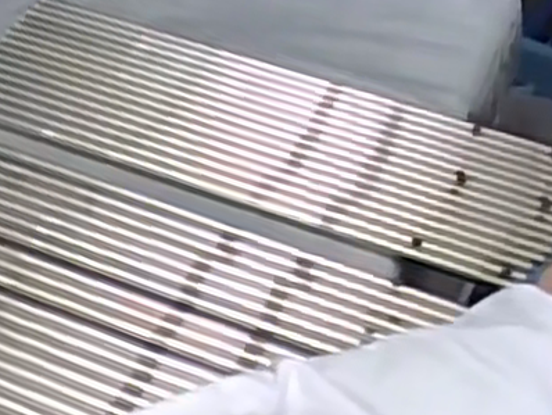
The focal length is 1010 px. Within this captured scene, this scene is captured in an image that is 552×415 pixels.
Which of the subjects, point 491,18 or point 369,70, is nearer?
point 369,70

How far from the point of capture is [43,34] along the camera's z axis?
44.9 cm

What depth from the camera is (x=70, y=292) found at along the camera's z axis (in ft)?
1.161

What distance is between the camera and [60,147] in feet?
1.331

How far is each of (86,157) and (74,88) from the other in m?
0.040

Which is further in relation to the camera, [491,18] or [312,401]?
[491,18]

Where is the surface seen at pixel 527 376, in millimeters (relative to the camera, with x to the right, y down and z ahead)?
(73, 49, 302)

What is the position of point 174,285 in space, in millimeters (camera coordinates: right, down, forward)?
(-37, 28, 362)

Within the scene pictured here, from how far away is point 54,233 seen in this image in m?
0.371

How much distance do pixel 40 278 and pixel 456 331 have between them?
0.145 meters

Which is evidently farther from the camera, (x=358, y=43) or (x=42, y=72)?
(x=358, y=43)

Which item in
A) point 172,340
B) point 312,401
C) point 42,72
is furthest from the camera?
point 42,72

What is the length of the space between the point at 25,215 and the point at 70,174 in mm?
27

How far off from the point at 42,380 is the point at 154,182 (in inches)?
3.95

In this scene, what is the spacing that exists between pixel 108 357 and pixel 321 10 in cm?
22.7

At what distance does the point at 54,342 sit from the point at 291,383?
0.278 feet

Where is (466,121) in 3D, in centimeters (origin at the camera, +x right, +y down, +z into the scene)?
(8.4, -3.8, 44.7)

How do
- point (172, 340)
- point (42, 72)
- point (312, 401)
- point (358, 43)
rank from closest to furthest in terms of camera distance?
point (312, 401)
point (172, 340)
point (42, 72)
point (358, 43)

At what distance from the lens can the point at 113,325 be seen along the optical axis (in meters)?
0.347

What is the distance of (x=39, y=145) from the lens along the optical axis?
0.405 m

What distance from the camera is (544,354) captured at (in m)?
0.306

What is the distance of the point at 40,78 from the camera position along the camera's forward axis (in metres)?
0.430

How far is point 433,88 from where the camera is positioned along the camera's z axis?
0.459m
